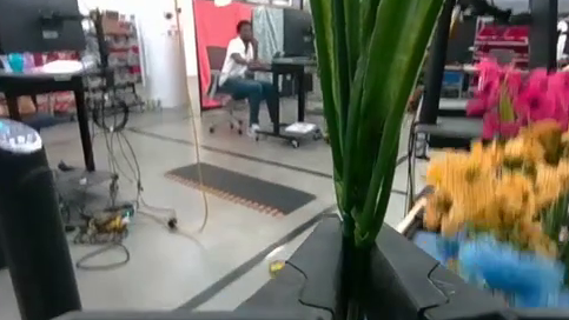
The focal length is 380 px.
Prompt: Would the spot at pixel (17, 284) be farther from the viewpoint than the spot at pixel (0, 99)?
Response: No

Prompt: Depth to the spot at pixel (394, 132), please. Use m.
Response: 0.09m

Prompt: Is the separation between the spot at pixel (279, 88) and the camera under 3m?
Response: No

